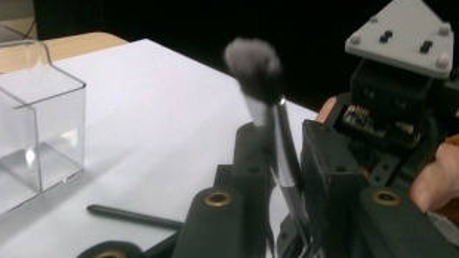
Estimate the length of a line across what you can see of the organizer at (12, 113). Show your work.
Actual size ≈ 12.1 cm
Edges: (12, 43), (12, 208)
Size in pixels = 208 - 43 = 165 px
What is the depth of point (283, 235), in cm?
16.6
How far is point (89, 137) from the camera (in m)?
0.324
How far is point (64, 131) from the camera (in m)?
0.244
